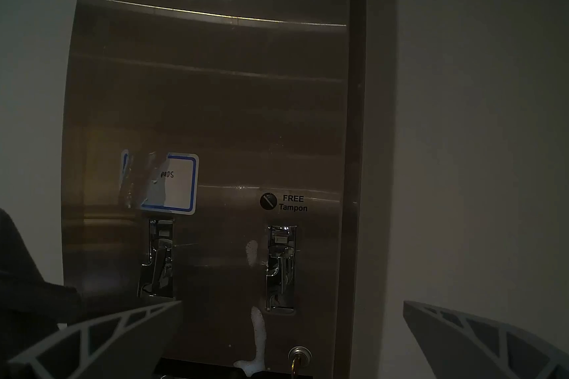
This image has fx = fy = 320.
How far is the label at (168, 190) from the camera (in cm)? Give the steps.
Real size ≈ 5.9 cm
Edges: (167, 212), (172, 152)
Size in pixels = √((172 − 167)² + (212 − 152)²) = 60 px
Depth = focal length × real size ÷ size in pixels = 320 × 5.9 ÷ 60 = 31.5 cm
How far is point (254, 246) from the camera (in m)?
0.308
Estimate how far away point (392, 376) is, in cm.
35.9
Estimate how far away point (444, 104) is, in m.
0.333
